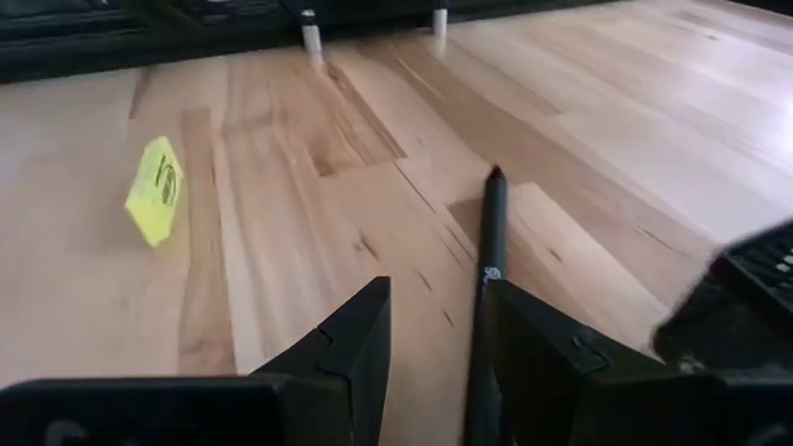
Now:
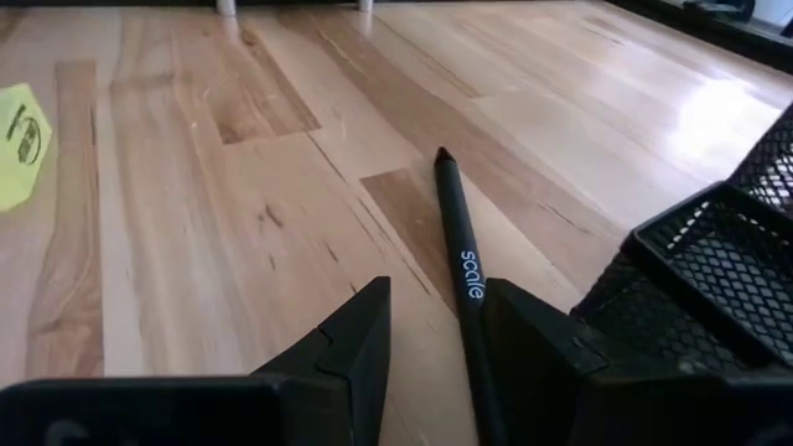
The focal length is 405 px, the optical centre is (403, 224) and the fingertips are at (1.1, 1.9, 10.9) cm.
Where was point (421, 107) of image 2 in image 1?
[501, 129]
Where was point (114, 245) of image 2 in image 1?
[236, 273]
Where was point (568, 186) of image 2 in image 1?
[660, 204]
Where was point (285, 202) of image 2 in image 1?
[378, 232]
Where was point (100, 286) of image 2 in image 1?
[229, 312]
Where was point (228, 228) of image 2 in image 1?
[330, 258]
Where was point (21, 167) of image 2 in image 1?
[164, 208]
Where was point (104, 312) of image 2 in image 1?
[234, 335]
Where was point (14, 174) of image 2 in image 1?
[159, 214]
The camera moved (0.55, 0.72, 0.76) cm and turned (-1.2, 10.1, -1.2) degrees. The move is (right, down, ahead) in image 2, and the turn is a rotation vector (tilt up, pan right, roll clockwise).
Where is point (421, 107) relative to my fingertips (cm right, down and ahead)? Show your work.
In image 1: (501, 129)
Lens distortion: small
Corrected for the turn = (501, 129) rotated by (1.2, -10.1, 1.2) degrees = (430, 124)
Disparity in y = 124 - 107 = 17 px
Pixels from centre = 124 - 224 = -100 px
Depth = (focal length * move down - pixels from centre * move ahead) / disparity = (405 * 0.72 - (-100) * 0.76) / 17 = (291.6 - (-76)) / 17 = 367.6 / 17 = 21.6 cm
Right of the camera = (x - centre x) * depth / focal length = (421 - 403) * 21.6 / 405 = 1.0 cm
Down from the camera = (y - centre y) * depth / focal length = (107 - 224) * 21.6 / 405 = -6.2 cm
Offset = (right, down, depth) - fingertips = (1.0, -6.2, 21.6) - (1.1, 1.9, 10.9) = (-0.1, -8.1, 10.7) cm
If I closed now, would that point be between the fingertips? no
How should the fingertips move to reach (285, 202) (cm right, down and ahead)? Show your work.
In image 1: (378, 232)
Lens distortion: small
Corrected for the turn = (378, 232) rotated by (1.2, -10.1, 1.2) degrees = (305, 222)
Disparity in x = 305 - 285 = 20 px
Pixels from centre = 305 - 403 = -98 px
Depth = (focal length * move right - pixels from centre * move ahead) / disparity = (405 * 0.55 - (-98) * 0.76) / 20 = (222.75 - (-74.48)) / 20 = 297.23 / 20 = 14.9 cm
Right of the camera = (x - centre x) * depth / focal length = (285 - 403) * 14.9 / 405 = -4.3 cm
Down from the camera = (y - centre y) * depth / focal length = (202 - 224) * 14.9 / 405 = -0.8 cm
Offset = (right, down, depth) - fingertips = (-4.3, -0.8, 14.9) - (1.1, 1.9, 10.9) = (-5.4, -2.7, 4.0) cm
If I closed now, would that point be between the fingertips? no
